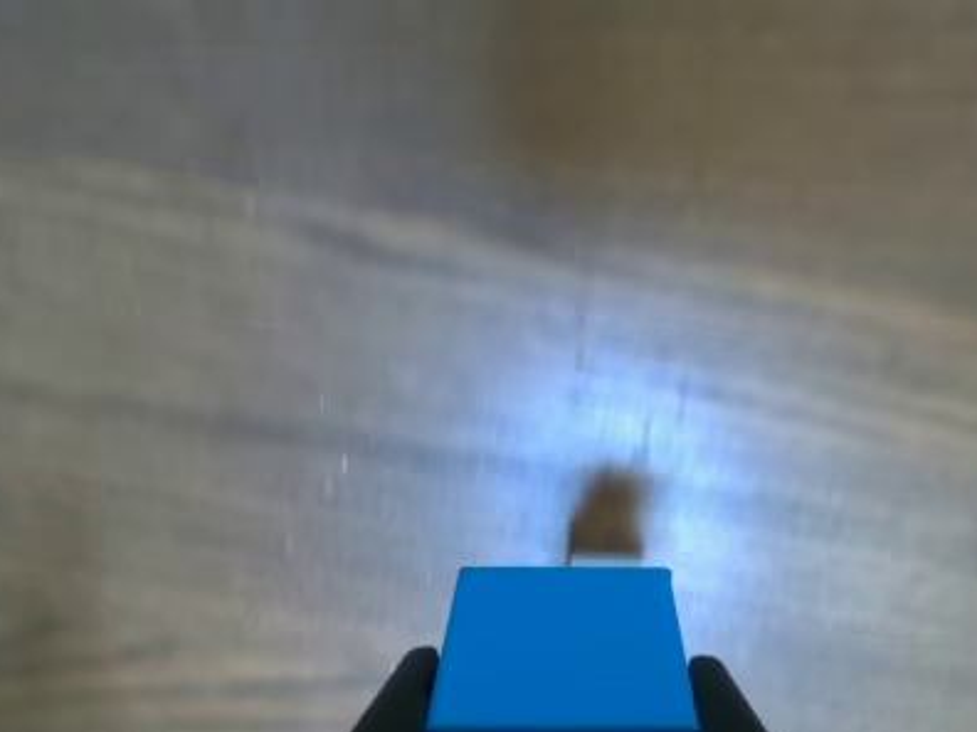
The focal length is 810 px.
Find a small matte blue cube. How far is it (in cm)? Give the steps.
Location: (561, 718)
Opposite edges: (428, 727), (696, 727)
Size in the image = 696 - 428 = 268 px
Actual size ~ 2.6 cm
Depth = focal length * actual size / size in the image = 810 * 2.6 / 268 = 7.9 cm
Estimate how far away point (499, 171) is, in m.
0.252
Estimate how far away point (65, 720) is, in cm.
31.6
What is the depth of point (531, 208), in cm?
25.4
